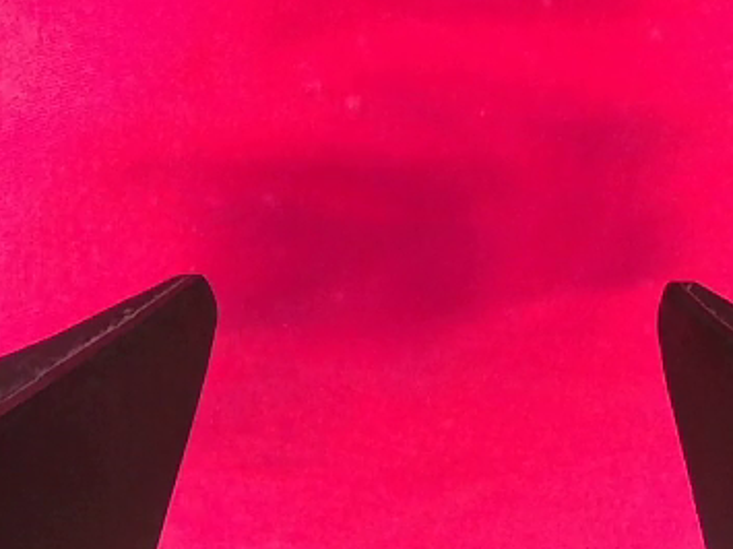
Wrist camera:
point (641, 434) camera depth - 8.0 inches
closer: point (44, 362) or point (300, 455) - point (44, 362)
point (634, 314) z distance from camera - 7.5 inches
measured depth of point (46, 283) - 7.2 inches
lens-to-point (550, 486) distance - 8.2 inches
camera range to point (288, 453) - 7.9 inches
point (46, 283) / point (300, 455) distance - 2.7 inches
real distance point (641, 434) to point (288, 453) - 3.5 inches
